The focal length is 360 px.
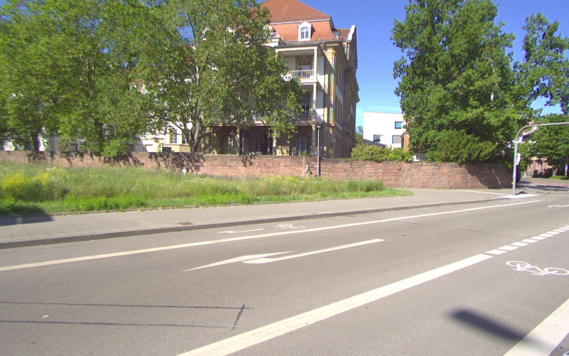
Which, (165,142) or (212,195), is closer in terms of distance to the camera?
(212,195)

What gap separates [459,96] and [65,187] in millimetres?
32692

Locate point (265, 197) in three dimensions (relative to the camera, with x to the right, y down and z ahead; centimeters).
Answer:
(-82, 79, 1564)

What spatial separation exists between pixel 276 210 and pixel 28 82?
3485 centimetres

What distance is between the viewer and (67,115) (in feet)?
105

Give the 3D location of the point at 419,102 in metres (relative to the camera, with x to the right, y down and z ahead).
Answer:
(14.71, -7.93, 39.65)

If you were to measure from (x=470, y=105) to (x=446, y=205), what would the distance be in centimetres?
1944

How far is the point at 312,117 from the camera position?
4269cm

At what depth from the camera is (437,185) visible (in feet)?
103

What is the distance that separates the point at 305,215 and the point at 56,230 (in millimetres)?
7082

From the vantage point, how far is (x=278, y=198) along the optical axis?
610 inches

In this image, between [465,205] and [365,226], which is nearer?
[365,226]

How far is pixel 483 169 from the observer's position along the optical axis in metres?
33.7

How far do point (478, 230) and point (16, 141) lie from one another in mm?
66178

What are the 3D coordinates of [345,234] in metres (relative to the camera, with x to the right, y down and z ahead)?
(1.50, 1.35, 9.01)

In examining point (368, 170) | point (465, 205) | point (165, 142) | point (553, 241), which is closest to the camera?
point (553, 241)

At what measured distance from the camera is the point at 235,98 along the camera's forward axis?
35.6 meters

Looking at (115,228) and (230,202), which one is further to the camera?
(230,202)

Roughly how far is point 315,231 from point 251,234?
67.0 inches

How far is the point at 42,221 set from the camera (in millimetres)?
8960

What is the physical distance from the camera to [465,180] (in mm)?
32633

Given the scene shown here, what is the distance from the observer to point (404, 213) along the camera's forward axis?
549 inches

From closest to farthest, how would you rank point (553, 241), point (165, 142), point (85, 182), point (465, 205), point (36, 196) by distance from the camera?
point (553, 241)
point (36, 196)
point (85, 182)
point (465, 205)
point (165, 142)
